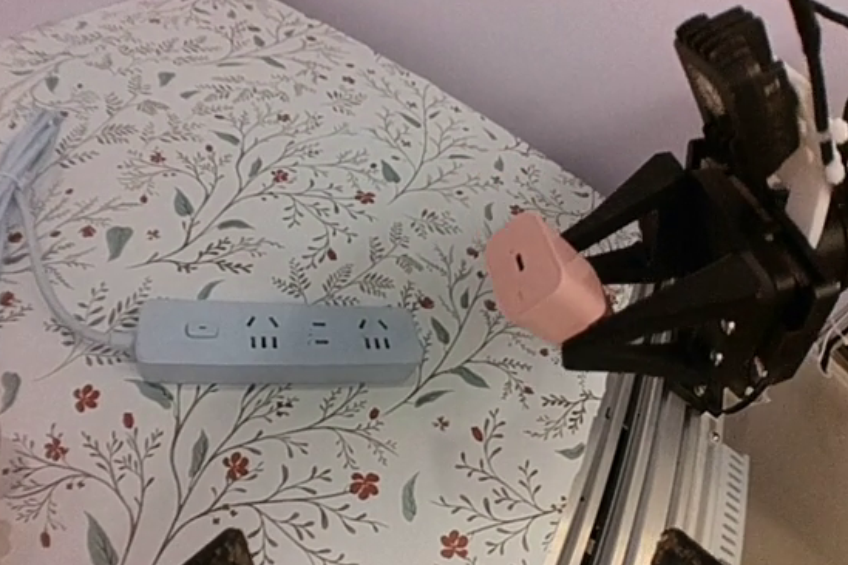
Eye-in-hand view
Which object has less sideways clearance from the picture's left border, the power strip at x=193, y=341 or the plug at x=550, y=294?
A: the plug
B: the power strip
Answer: B: the power strip
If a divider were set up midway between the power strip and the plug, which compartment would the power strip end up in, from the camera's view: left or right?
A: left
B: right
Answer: A: left
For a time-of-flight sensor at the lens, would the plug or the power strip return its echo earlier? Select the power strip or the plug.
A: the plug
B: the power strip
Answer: A: the plug
